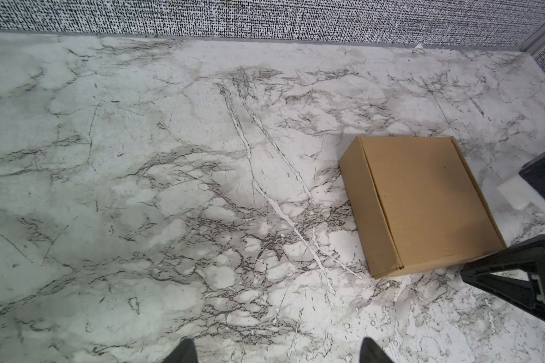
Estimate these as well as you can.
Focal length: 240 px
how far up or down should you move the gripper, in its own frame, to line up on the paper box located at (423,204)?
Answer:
down 0.020 m
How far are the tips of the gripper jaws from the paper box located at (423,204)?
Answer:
roughly 0.241 m
